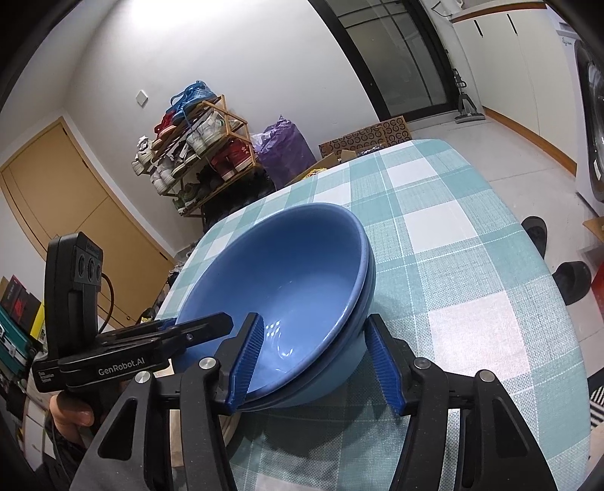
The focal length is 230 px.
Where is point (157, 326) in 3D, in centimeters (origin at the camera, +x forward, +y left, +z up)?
(15.5, 12.9, -5.4)

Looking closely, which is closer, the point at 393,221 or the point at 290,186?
the point at 393,221

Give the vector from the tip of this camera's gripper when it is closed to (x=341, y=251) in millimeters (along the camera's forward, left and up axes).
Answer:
(52, -20, 44)

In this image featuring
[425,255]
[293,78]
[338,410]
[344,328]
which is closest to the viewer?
[344,328]

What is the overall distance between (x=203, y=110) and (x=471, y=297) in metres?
1.366

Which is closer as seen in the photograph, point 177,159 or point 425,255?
point 425,255

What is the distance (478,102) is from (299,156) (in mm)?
1779

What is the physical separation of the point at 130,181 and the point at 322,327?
7.796 ft

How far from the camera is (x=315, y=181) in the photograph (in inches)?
21.02

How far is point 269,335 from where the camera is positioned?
0.647 feet

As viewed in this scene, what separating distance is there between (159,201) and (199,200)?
32.21 inches

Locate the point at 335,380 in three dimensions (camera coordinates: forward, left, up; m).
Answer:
(0.119, -0.012, -0.067)

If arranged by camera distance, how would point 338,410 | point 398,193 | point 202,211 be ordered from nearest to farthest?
point 338,410, point 398,193, point 202,211

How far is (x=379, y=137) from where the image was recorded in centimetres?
113.8

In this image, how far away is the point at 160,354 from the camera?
0.116 metres

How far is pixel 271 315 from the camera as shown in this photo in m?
0.206

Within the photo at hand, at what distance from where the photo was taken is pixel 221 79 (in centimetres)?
97.7

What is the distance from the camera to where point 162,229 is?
2028 millimetres

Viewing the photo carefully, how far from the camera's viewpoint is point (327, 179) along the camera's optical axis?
0.509 metres

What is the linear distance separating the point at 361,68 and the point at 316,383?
2.124m

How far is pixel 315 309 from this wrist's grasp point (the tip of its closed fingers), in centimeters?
6.0

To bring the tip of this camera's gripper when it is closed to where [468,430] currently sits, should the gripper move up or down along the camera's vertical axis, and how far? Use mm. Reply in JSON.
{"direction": "down", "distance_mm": 22}

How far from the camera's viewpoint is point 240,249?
0.699 ft

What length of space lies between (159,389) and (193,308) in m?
0.135

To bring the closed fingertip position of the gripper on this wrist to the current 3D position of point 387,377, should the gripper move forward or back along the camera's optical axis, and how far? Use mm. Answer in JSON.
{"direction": "back", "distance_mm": 49}

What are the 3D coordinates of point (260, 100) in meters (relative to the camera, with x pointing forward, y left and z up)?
(1.092, 0.310, 0.931)

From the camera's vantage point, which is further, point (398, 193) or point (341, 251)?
point (398, 193)
